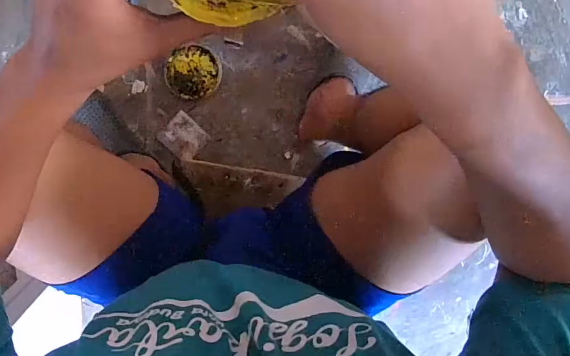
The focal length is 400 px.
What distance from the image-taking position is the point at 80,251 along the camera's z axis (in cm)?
38.2

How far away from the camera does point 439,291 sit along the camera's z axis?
0.934 m

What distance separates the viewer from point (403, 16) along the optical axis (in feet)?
0.462

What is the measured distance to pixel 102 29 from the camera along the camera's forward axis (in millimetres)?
182

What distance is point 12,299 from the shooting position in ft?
1.798

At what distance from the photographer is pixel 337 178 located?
46.5 centimetres

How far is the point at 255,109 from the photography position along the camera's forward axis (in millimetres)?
726
